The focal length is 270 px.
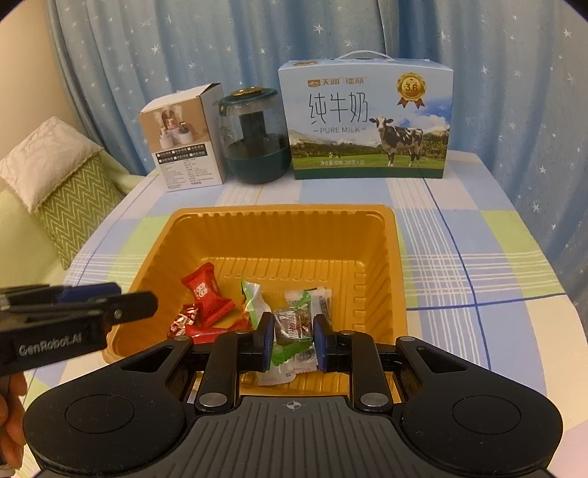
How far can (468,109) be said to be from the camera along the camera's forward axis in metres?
0.479

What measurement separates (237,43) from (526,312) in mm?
854

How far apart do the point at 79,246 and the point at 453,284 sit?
1271 millimetres

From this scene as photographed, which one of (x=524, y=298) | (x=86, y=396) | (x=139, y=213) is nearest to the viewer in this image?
(x=86, y=396)

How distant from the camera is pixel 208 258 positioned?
0.366 meters

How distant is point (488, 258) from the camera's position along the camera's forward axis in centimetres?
30.2

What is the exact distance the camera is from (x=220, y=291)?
328 millimetres

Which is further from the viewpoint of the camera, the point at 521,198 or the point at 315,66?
the point at 521,198

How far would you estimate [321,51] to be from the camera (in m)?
0.572

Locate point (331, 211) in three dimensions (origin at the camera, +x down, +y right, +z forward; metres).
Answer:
(-0.047, 0.041, 0.296)

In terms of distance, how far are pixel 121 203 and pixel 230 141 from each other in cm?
31.9

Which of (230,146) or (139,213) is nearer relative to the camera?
(230,146)

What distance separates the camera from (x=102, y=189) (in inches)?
38.24

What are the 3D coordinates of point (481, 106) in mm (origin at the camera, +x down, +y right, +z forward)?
(-340, 434, 455)

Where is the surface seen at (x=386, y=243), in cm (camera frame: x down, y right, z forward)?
(-1.1, 9.0, 25.6)

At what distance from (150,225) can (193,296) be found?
0.775ft

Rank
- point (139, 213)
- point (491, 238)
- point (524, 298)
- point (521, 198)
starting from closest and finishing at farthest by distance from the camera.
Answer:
point (524, 298)
point (491, 238)
point (139, 213)
point (521, 198)

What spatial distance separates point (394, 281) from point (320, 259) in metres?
0.123

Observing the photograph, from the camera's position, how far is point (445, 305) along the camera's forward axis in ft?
0.893

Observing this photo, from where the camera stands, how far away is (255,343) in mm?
96

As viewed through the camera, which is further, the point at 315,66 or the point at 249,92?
the point at 249,92

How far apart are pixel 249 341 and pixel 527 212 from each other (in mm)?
820

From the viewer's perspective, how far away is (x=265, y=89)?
415 millimetres
